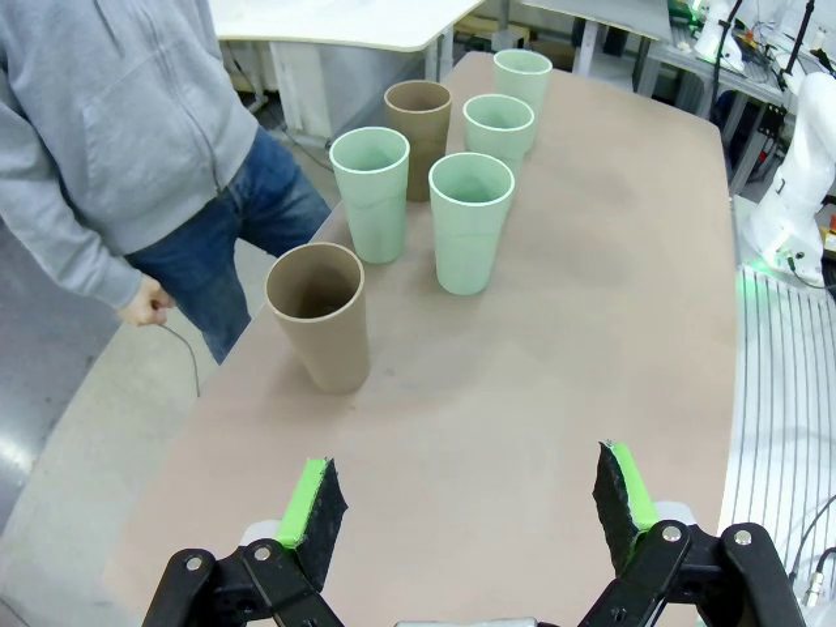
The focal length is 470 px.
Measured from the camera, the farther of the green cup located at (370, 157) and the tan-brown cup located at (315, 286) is the green cup.
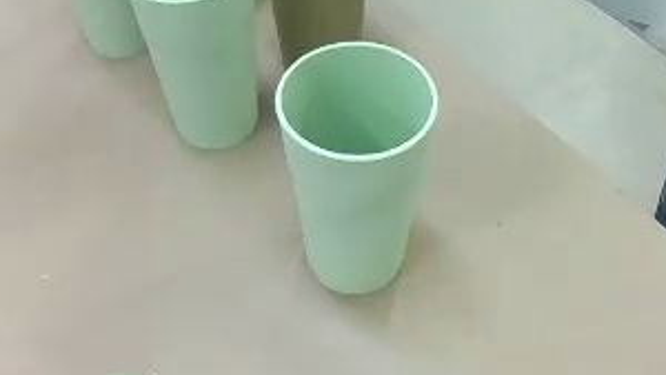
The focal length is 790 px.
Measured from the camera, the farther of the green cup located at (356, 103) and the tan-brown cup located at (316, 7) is the tan-brown cup.
